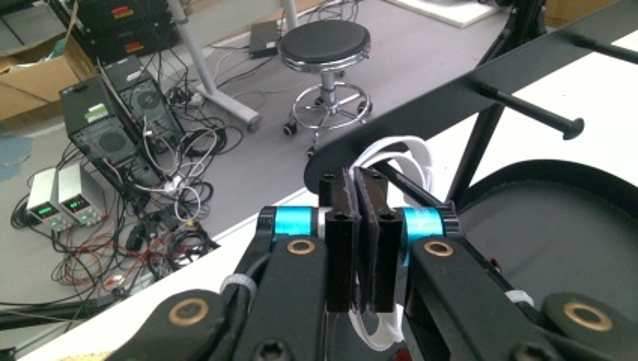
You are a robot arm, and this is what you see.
**Question:** Give me the range from the camera to the point at column 385, row 262.
**Answer:** Roughly 8.1cm.

**Question:** Camera-to-point at column 215, row 18 range?
**Answer:** Close to 155.5cm.

**Question:** How far into the scene is the black stand near column 518, row 83, counting from the camera?
**Answer:** Close to 15.2cm.

**Question:** What's the depth to the point at column 471, row 53?
**Answer:** 172.4cm, roughly.

**Question:** Out of the point at column 589, row 109 and the point at column 47, row 226, which is closer in?
**Answer:** the point at column 589, row 109

**Question:** Is it the point at column 223, row 164 or the point at column 559, row 78 that's closer to the camera?
**Answer:** The point at column 559, row 78 is closer to the camera.

